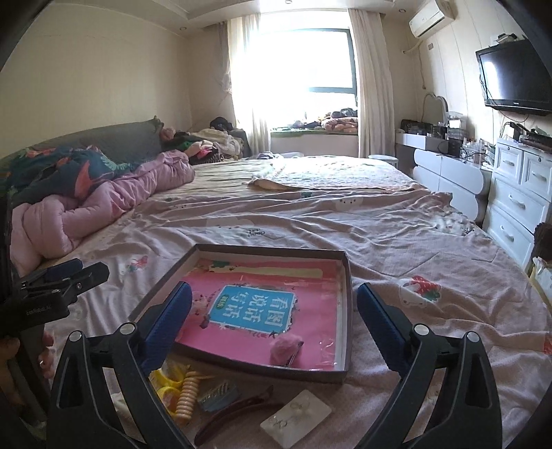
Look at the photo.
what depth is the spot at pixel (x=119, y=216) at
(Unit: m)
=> Around 0.775 m
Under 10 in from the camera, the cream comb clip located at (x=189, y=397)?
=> Yes
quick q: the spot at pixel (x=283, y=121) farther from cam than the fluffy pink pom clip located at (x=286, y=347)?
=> Yes
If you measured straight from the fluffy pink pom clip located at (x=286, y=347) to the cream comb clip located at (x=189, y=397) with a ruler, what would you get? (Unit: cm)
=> Around 12.4 cm
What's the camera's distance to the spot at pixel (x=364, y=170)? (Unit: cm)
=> Around 111.9 cm
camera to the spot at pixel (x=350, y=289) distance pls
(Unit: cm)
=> Around 27.2 cm
